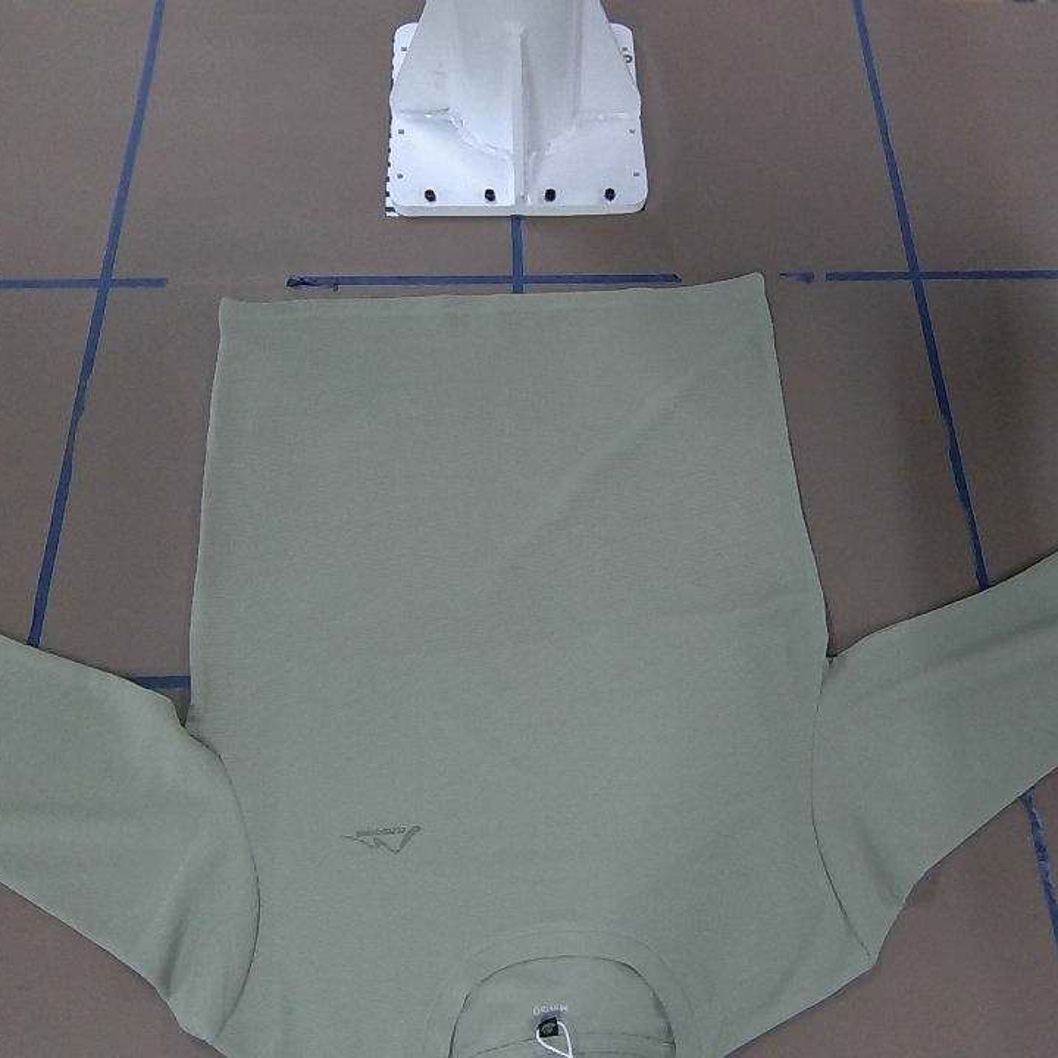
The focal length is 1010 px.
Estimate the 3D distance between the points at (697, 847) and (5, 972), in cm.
50.6
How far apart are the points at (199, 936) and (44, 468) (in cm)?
42.8
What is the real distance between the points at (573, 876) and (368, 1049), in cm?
18.5
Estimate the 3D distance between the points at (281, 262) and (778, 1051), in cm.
82.2
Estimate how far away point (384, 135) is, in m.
1.066
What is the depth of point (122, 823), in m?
0.759
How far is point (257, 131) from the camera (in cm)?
106.7
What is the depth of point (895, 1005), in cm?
74.1
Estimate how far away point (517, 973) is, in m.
0.735
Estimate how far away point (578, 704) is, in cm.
81.1
